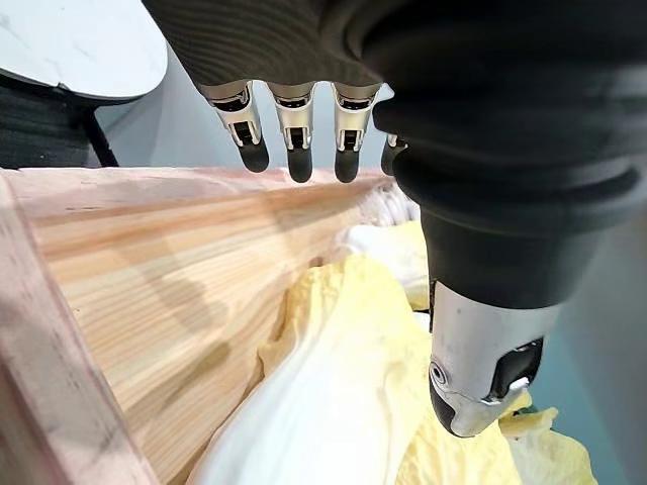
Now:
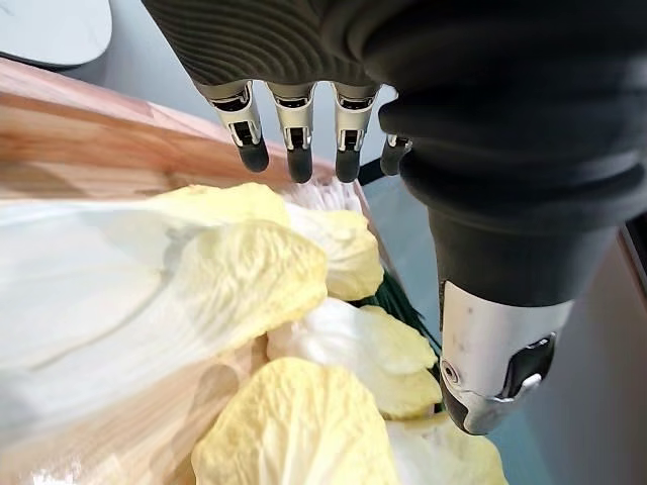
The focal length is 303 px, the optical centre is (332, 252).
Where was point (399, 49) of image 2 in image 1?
on the gripper
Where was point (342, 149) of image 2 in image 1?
on the gripper
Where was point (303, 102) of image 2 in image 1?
on the gripper
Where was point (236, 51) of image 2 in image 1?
on the gripper
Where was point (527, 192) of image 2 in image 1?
on the gripper
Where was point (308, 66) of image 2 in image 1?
on the gripper
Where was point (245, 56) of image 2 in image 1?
on the gripper
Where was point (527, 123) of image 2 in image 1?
on the gripper
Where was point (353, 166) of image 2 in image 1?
on the gripper
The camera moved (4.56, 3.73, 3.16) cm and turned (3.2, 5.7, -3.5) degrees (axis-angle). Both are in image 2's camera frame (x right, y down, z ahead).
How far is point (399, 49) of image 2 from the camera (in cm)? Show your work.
Same point in image 1: it moves with the camera, so can't triangulate
Depth by eye ≈ 5.3 cm
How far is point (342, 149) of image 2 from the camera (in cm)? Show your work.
Same point in image 1: it moves with the camera, so can't triangulate
Depth by eye ≈ 16.6 cm
